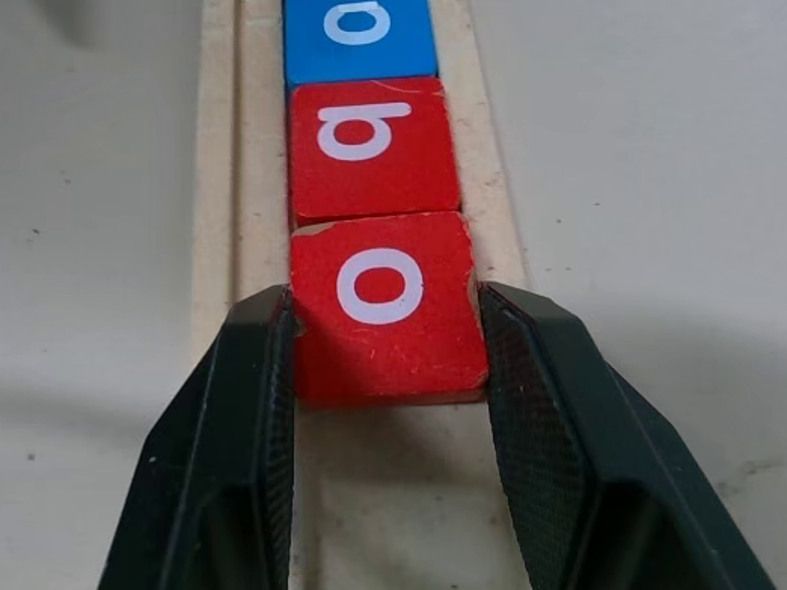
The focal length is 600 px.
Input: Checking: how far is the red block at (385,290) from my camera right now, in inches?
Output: It's roughly 3.6 in from the lens.
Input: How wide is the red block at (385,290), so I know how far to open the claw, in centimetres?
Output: Something like 2.7 cm.
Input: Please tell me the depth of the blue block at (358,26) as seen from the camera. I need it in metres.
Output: The depth is 0.123 m.
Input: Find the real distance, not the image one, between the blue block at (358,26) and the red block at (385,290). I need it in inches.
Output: It's about 2.4 in.
